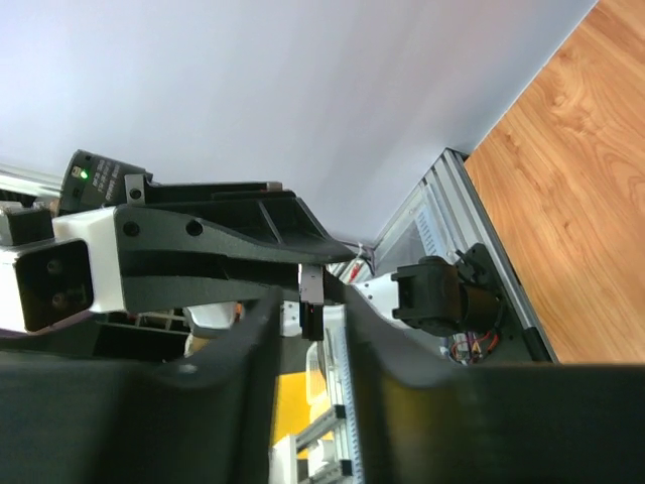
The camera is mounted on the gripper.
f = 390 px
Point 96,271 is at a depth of 0.211 m.
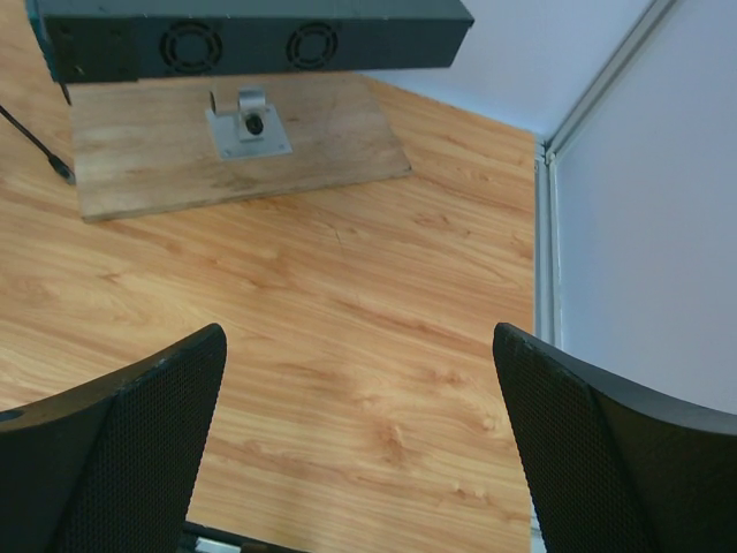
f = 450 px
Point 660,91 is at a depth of 0.580 m.
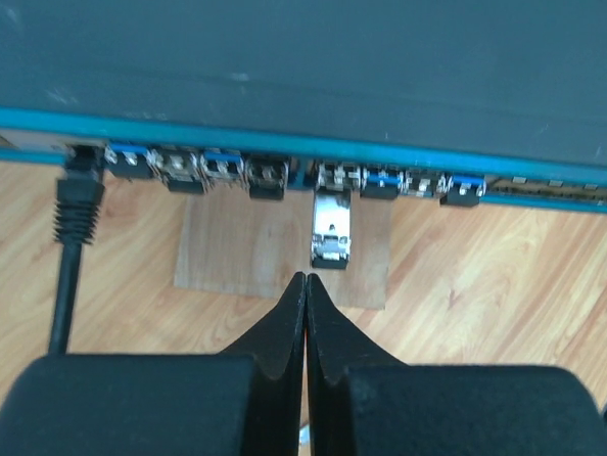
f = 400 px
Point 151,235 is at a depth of 0.426 m.
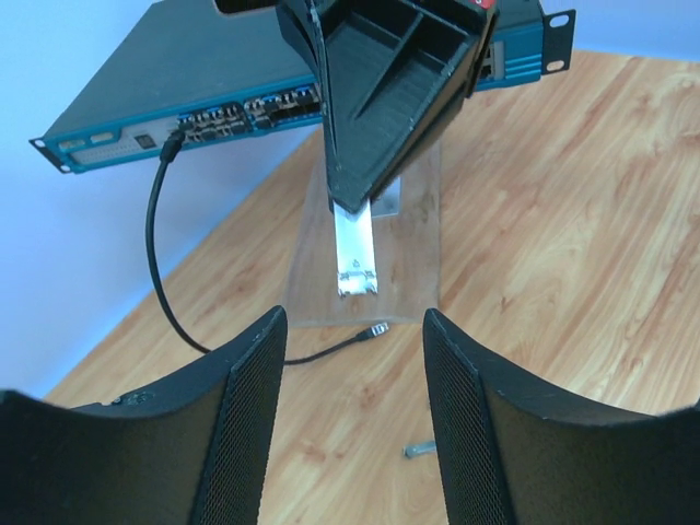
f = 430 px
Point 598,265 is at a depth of 0.505 m.
